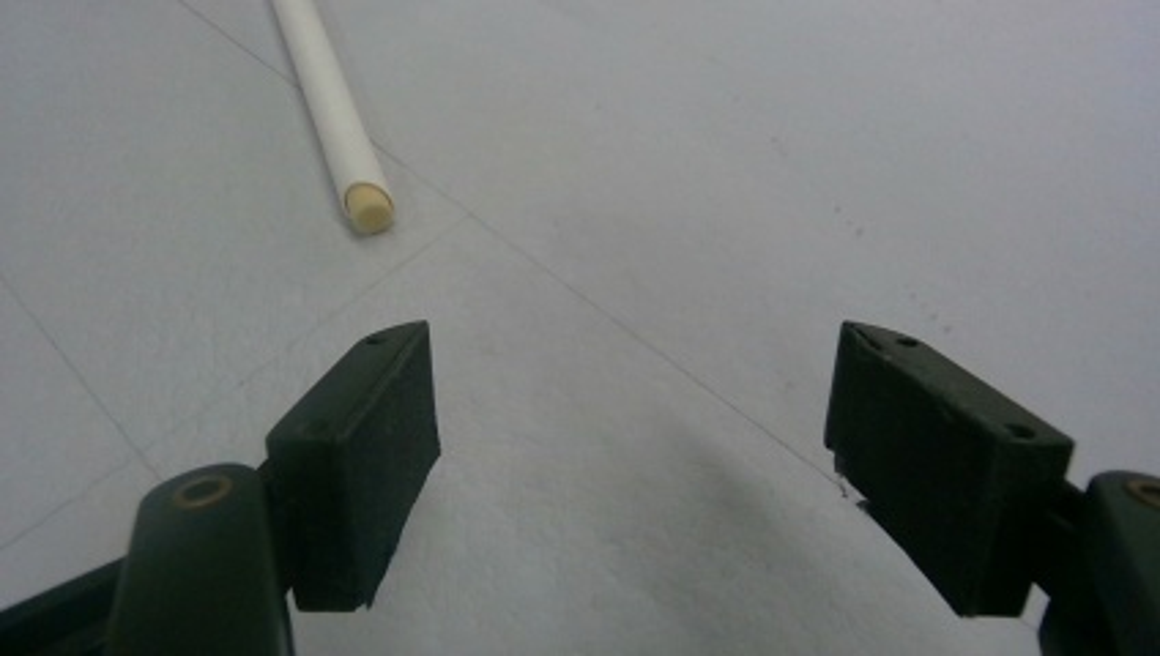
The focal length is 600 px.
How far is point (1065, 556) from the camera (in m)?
0.063
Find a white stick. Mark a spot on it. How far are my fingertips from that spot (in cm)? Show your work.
Where the fingertips would meet: pixel (626, 361), depth ≈ 11.2 cm
White stick: pixel (326, 110), depth ≈ 16.8 cm
Ahead = object depth − fingertip depth = 16.8 − 11.2 = 5.6 cm
Right of the fingertips ≈ -8.0 cm
Down from the fingertips ≈ -6.8 cm
Distance = √(ahead² + right² + down²) = √(5.6² + (-8.0)² + (-6.8)²) = 11.9 cm
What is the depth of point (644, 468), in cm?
12.6
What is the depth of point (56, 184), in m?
0.160
